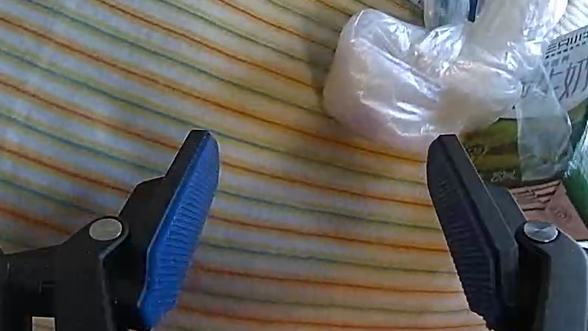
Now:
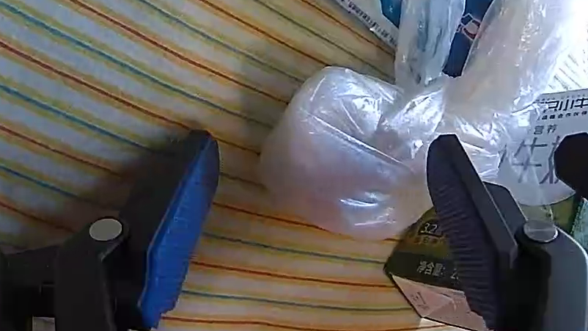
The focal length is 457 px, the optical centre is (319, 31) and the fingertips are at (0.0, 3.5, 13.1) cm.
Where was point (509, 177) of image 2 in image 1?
[532, 99]
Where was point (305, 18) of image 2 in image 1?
out of view
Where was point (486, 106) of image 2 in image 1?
[500, 38]
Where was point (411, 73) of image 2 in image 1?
[438, 23]
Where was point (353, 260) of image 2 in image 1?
[406, 180]
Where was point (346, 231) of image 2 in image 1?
[395, 142]
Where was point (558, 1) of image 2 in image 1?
out of view
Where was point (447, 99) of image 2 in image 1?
[466, 34]
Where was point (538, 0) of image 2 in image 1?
out of view
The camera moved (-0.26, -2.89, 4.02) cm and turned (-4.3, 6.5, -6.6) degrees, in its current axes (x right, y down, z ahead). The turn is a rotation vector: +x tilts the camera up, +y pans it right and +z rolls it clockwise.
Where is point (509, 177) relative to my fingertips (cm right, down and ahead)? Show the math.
Match in image 1: (532, 99)
Lens distortion: large, but it has little effect on this depth
With the camera's turn undone = (532, 99) rotated by (4.3, -6.5, 6.6) degrees = (464, 82)
Parallax in y = 82 - 177 = -95 px
Pixels from centre = 82 - 31 = 51 px
Depth = (focal length * move down - pixels from centre * move ahead) / parallax = (457 * (-2.89) - 51 * 4.02) / (-95) = (-1320.73 - 205.02) / (-95) = -1525.75 / (-95) = 16.1 cm
Right of the camera ≈ 7.4 cm
Down from the camera ≈ 5.6 cm
Offset = (right, down, depth) - fingertips = (7.4, 5.6, 16.1) - (0.0, 3.5, 13.1) = (7.4, 2.1, 3.0) cm
Between the fingers? no
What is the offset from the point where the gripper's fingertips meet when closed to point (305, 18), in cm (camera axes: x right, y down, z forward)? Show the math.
Match in image 1: out of view, so can't triangulate
Estimated depth ≈ 15.5 cm
Right of the camera = (x - centre x) * depth / focal length = (305 - 319) * 15.5 / 457 = -0.5 cm
Down from the camera = (y - centre y) * depth / focal length = (18 - 31) * 15.5 / 457 = -0.4 cm
Offset = (right, down, depth) - fingertips = (-0.5, -0.4, 15.5) - (0.0, 3.5, 13.1) = (-0.5, -3.9, 2.4) cm
Between the fingers? no
